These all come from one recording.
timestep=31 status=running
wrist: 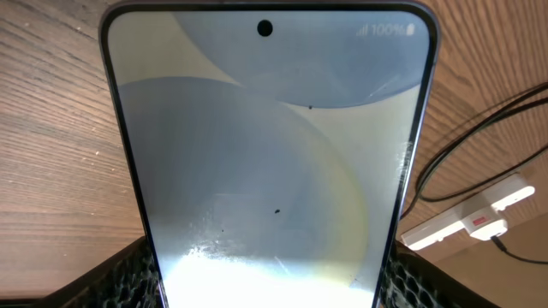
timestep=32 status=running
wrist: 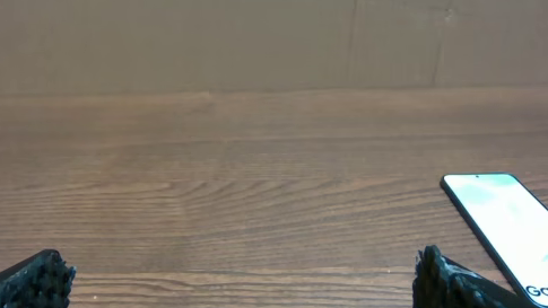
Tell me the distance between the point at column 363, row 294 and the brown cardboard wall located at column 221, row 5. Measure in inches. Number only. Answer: 17.6
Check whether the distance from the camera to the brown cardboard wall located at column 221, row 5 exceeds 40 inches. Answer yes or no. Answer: no
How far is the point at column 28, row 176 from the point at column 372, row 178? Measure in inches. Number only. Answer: 15.4
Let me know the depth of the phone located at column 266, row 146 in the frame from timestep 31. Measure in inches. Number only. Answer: 2.8
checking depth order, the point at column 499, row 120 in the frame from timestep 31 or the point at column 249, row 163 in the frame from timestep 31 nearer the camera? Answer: point at column 249, row 163 in the frame from timestep 31
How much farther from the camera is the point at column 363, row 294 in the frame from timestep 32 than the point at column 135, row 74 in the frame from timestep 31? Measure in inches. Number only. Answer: 8.8
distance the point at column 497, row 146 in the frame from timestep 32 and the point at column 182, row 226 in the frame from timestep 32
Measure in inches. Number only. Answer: 15.3
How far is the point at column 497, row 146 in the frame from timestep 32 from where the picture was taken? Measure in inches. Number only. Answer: 18.5
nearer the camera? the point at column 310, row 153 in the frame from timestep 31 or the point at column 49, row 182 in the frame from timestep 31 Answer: point at column 310, row 153 in the frame from timestep 31
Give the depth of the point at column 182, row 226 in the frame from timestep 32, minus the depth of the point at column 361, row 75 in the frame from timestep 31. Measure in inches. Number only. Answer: 11.1
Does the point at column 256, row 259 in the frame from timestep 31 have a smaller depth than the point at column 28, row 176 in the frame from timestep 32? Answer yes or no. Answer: yes
